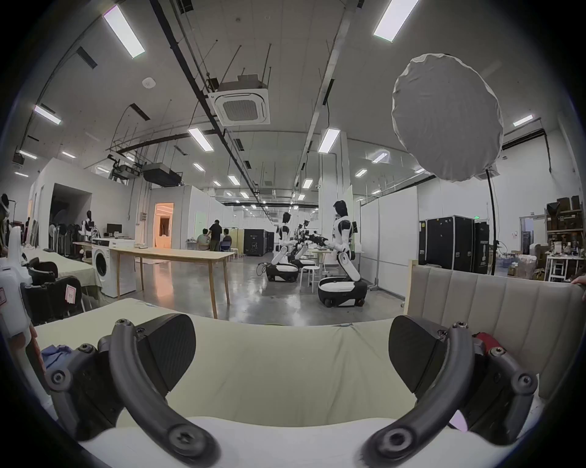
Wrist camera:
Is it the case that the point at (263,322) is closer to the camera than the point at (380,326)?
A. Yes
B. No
B. No
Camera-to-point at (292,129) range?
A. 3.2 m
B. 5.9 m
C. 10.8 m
B. 5.9 m
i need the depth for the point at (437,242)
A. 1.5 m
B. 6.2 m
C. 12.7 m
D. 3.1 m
D. 3.1 m
